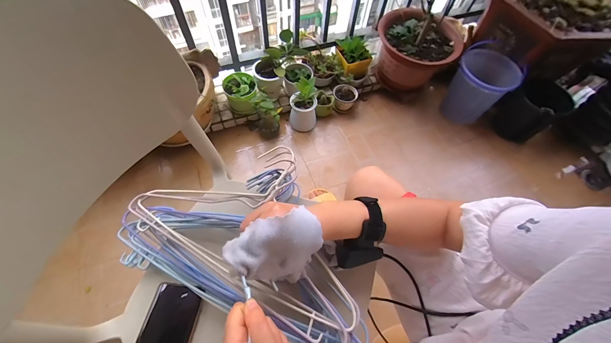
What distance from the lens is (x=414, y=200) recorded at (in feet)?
1.34

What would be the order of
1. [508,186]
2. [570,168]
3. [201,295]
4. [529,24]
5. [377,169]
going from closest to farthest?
[201,295], [377,169], [529,24], [508,186], [570,168]

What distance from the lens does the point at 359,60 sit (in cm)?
103.6

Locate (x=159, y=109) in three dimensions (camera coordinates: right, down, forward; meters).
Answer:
(-0.189, -0.080, 0.336)

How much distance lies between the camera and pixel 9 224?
26.6 centimetres

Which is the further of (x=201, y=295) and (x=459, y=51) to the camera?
(x=459, y=51)

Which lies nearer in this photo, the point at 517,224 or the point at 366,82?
the point at 517,224

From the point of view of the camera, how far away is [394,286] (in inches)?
19.01

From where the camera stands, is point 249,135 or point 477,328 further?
point 249,135

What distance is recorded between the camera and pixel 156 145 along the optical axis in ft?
1.18

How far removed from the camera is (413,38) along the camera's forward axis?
3.203ft

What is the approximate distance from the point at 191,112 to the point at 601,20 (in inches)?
46.87

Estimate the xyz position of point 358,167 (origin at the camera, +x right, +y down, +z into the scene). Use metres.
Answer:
(0.204, -0.015, 0.989)

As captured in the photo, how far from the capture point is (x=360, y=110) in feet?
3.62

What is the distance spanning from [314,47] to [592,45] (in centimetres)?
90.3

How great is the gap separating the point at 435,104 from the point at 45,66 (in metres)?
1.23

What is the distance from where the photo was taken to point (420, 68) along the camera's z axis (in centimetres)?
94.0

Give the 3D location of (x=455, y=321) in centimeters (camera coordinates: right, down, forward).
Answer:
(24.5, 24.5, 42.4)

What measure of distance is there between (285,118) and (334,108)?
0.689 feet

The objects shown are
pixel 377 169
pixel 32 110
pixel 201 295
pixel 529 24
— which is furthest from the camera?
pixel 529 24

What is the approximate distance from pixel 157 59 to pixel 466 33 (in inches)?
45.05

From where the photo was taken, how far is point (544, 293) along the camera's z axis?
0.819ft

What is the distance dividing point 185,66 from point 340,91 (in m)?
0.80
